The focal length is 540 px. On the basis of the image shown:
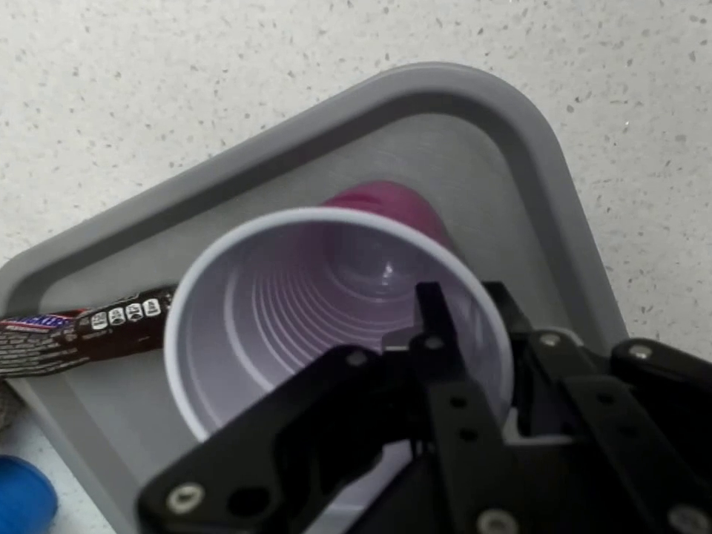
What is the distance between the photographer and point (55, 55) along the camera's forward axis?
0.812 feet

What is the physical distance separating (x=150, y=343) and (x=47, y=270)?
66 mm

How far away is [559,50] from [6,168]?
26.5 cm

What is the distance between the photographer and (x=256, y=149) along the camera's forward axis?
23.0 centimetres

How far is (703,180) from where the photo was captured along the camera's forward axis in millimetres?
225

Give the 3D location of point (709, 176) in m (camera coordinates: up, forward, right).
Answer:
(0.038, 0.224, 0.148)

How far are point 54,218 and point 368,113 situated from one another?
0.568 ft

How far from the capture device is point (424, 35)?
0.726ft

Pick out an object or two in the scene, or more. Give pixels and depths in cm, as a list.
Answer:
- dark wrapped chocolate bar (70, 334): 25.7 cm

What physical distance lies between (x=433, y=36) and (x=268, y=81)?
0.07 meters

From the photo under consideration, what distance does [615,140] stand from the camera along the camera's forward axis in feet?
0.74

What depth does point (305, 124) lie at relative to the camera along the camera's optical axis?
0.22 metres

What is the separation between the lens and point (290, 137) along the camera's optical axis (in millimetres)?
226

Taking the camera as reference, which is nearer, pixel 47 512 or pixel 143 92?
pixel 143 92

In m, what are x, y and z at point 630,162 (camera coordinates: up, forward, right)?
(0.044, 0.227, 0.116)

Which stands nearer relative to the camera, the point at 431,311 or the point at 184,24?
the point at 431,311

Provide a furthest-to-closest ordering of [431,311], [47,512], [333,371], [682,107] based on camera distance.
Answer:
[47,512] → [682,107] → [431,311] → [333,371]

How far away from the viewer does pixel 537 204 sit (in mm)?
229
